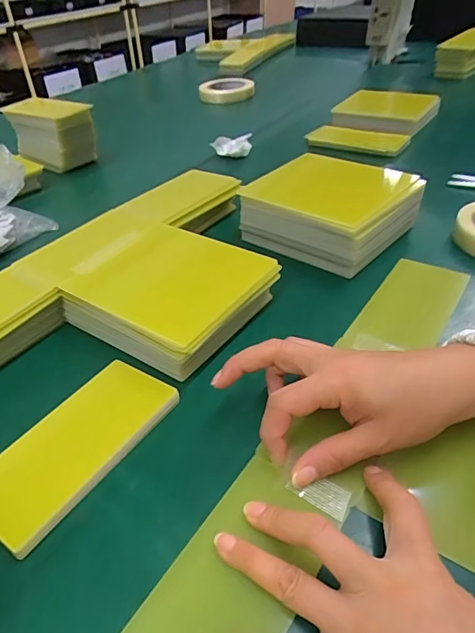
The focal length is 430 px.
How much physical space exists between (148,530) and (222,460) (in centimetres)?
6.6

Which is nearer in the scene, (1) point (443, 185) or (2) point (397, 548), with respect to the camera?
(2) point (397, 548)

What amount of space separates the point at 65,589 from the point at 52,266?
0.274m

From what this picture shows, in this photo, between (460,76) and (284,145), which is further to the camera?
(460,76)

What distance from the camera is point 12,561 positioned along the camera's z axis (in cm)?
22.5

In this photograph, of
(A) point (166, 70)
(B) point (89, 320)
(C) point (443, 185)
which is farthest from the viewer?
(A) point (166, 70)

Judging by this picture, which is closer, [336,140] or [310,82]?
[336,140]

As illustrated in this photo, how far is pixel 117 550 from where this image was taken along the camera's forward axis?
22.9 cm

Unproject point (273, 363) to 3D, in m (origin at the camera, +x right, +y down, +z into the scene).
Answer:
(0.022, 0.031, 0.280)

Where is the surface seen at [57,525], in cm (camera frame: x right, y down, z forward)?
(-10.7, 12.4, 23.9)

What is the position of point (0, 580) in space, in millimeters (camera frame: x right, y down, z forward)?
(-130, 144, 217)

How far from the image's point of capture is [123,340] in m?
0.350

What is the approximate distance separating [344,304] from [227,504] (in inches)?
9.05

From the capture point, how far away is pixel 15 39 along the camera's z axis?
2.236m

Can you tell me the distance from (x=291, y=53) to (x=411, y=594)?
1.298m

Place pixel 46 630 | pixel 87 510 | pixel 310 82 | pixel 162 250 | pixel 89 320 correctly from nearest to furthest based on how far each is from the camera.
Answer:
pixel 46 630
pixel 87 510
pixel 89 320
pixel 162 250
pixel 310 82

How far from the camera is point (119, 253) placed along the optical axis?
40.7 cm

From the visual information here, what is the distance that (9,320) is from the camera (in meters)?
0.335

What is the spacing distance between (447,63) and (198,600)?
1.081 m

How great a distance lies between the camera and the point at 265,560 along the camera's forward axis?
21.4 centimetres

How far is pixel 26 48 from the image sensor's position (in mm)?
2316

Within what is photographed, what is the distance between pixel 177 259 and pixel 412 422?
0.255 metres

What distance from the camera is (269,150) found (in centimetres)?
70.6
